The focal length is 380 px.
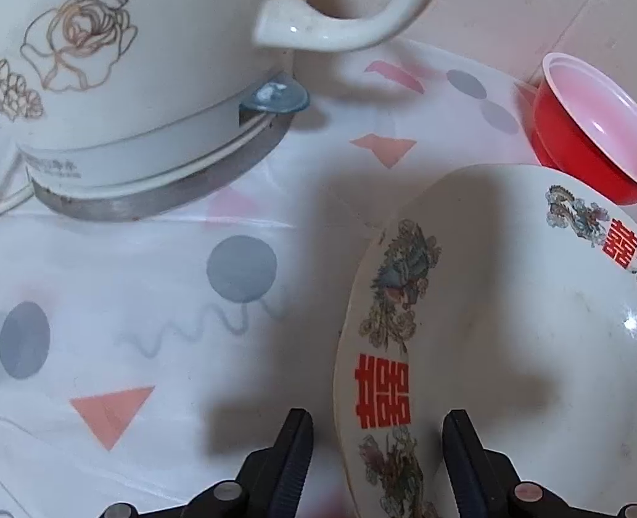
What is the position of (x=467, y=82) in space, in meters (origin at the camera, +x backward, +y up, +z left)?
(-0.227, 0.126, -0.096)

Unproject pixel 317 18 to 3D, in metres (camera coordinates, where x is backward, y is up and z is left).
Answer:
(-0.110, 0.082, 0.004)

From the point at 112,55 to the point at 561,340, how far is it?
0.20 m

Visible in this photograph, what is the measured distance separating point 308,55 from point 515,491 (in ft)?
0.78

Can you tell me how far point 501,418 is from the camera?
12.6cm

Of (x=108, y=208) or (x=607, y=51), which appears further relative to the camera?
(x=607, y=51)

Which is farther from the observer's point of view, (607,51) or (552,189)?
(607,51)

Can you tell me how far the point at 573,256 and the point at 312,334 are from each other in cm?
12.5

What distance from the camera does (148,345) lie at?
0.13m

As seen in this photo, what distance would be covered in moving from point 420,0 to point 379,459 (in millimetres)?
128

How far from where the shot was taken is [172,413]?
0.384 feet

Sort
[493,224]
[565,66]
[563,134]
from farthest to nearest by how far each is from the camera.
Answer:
[565,66]
[563,134]
[493,224]

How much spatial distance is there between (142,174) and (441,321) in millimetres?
127

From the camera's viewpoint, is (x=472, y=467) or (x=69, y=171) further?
(x=69, y=171)

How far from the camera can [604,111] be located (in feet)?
0.66

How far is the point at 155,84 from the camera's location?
0.340 feet

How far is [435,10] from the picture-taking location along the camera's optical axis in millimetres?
215

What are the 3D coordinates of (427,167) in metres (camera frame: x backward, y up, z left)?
(-0.180, 0.047, -0.053)

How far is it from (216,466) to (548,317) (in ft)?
0.49

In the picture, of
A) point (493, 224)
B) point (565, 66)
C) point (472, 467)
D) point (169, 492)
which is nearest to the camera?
point (472, 467)

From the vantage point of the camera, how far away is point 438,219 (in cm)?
12.9

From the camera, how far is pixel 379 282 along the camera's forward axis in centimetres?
11.2

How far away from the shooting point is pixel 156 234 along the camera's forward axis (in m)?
0.15
